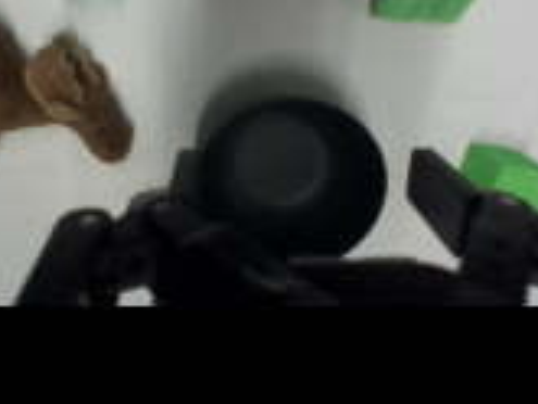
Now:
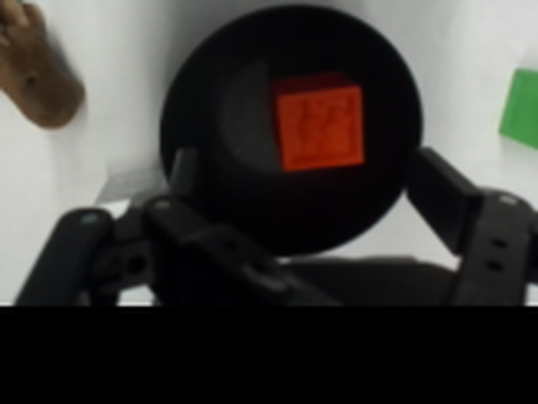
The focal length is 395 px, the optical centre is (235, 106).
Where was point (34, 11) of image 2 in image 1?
[101, 71]
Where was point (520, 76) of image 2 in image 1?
[472, 148]
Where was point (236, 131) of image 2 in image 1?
[247, 171]
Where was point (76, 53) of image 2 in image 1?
[130, 103]
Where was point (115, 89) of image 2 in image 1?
[157, 131]
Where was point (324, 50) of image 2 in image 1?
[321, 120]
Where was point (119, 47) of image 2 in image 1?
[163, 101]
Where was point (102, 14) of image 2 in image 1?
[153, 76]
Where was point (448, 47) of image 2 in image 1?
[419, 121]
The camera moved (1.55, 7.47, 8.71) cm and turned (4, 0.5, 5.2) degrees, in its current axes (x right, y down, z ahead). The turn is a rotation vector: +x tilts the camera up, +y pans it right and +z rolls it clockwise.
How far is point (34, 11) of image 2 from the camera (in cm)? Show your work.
Same point in image 1: (101, 71)
Lens distortion: small
Corrected for the turn = (101, 71) rotated by (-4, -0.5, -5.2) degrees = (96, 111)
Shift in y = 111 - 11 = 100 px
Pixels from centre = 111 - 106 = 5 px
Depth = (focal length * move down - pixels from centre * move ahead) / shift = (395 * 7.47 - 5 * 8.71) / 100 = (2950.65 - 43.55) / 100 = 2907.1 / 100 = 29.1 cm
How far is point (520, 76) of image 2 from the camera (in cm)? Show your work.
Same point in image 1: (472, 148)
Lens distortion: small
Corrected for the turn = (472, 148) rotated by (-4, -0.5, -5.2) degrees = (473, 154)
Shift in y = 154 - 76 = 78 px
Pixels from centre = 154 - 106 = 48 px
Depth = (focal length * move down - pixels from centre * move ahead) / shift = (395 * 7.47 - 48 * 8.71) / 78 = (2950.65 - 418.08) / 78 = 2532.57 / 78 = 32.5 cm
